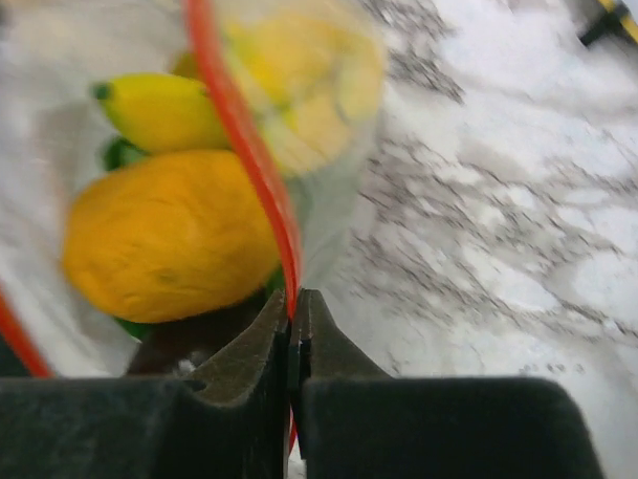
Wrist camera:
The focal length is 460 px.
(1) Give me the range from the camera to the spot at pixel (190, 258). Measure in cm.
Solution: 13.8
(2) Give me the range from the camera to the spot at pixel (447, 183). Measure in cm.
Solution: 33.7
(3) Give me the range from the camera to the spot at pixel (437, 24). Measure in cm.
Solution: 35.0
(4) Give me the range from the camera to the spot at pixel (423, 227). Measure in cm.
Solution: 33.7
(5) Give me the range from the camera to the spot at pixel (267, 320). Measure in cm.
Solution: 11.2
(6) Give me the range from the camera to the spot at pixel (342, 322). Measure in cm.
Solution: 34.0
